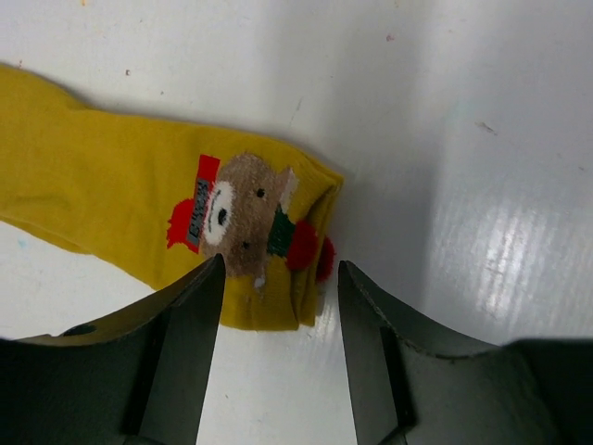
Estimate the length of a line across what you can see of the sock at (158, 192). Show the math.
True size: about 7.7 cm
Edges: (136, 276), (177, 122)
Apparent size = sqrt((177 - 136)^2 + (276 - 122)^2) = 159 px
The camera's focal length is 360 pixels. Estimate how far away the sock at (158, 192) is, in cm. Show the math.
Distance from the camera = focal length * true size / apparent size = 360 * 7.7 / 159 = 17.4 cm
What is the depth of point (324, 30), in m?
0.146
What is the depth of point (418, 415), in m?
0.061
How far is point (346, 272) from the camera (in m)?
0.132
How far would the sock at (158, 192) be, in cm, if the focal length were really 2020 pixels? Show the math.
Distance from the camera = focal length * true size / apparent size = 2020 * 7.7 / 159 = 97.8 cm
